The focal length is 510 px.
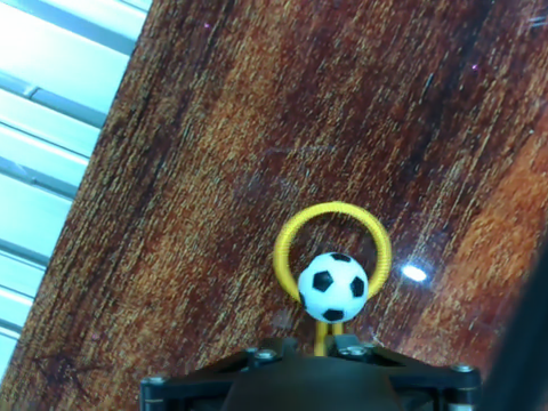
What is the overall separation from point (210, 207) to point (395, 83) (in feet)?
0.38

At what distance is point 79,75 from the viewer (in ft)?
0.88

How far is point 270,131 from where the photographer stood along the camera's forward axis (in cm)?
27.1

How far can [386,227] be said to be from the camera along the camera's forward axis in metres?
0.28

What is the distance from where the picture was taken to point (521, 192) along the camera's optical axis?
274 millimetres

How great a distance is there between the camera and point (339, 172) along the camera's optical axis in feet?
0.89

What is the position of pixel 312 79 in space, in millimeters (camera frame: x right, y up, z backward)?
(20, 66, -268)

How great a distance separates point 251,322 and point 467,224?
0.424 ft

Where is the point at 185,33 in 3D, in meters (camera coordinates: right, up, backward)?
(-0.044, 0.086, -0.266)

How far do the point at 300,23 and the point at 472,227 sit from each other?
5.59 inches

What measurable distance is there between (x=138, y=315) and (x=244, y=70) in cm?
14.0

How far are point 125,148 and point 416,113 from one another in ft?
0.50

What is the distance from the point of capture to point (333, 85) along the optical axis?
0.27m

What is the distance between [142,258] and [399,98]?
15.9cm

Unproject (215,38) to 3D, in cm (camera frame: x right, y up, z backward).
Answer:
(-3.0, 8.5, -26.6)

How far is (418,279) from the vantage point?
0.912ft

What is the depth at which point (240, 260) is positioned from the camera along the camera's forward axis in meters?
0.28

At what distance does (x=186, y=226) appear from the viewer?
10.82 inches
